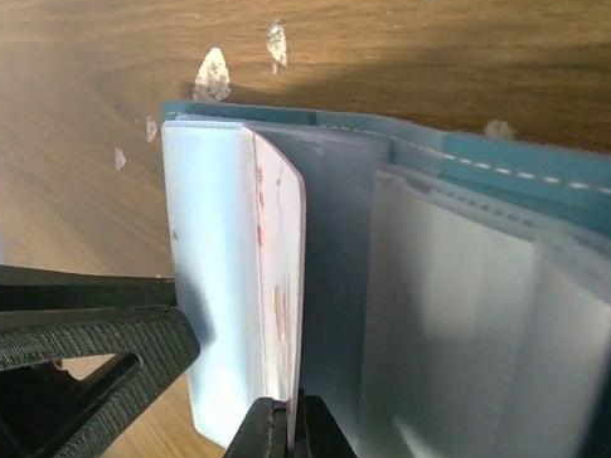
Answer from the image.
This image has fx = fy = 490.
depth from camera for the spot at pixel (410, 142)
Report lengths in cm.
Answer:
The camera is 8.3 cm from the spot at pixel (410, 142).
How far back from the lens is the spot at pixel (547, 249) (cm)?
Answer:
Around 6.2 cm.
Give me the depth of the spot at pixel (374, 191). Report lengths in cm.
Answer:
The spot at pixel (374, 191) sits about 8.8 cm away.
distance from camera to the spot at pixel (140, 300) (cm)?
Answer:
Estimated at 14.6 cm.
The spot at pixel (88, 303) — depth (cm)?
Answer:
The depth is 14.5 cm.
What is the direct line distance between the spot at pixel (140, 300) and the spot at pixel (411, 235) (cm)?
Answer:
My estimate is 9.5 cm.
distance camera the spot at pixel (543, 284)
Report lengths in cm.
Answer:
Estimated at 6.3 cm.
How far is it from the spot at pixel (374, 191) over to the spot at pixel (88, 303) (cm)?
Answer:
Just about 10.1 cm.
